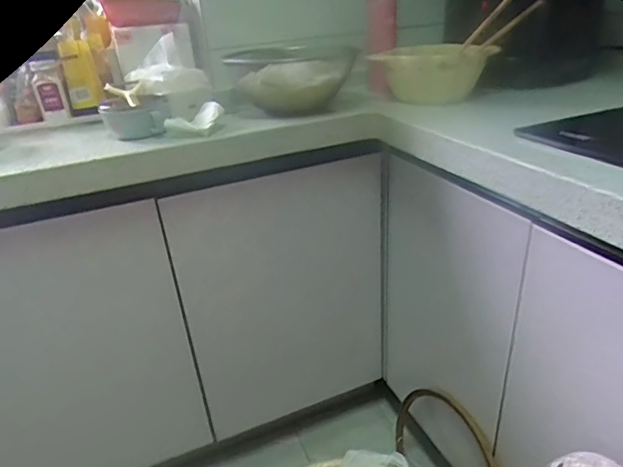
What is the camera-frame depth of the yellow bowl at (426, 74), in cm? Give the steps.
Edge pixels: (368, 55), (491, 55)
Real size across the line of sight ≈ 22.4 cm
Size in pixels = 491 - 368 = 123 px
Focal length ≈ 460 px
Depth = focal length · real size / size in pixels = 460 · 22.4 / 123 = 83.8 cm
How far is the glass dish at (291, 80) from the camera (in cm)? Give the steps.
Edge pixels: (222, 58), (357, 58)
Real size across the line of sight ≈ 23.5 cm
Size in pixels = 357 - 222 = 135 px
Depth = focal length · real size / size in pixels = 460 · 23.5 / 135 = 80.1 cm
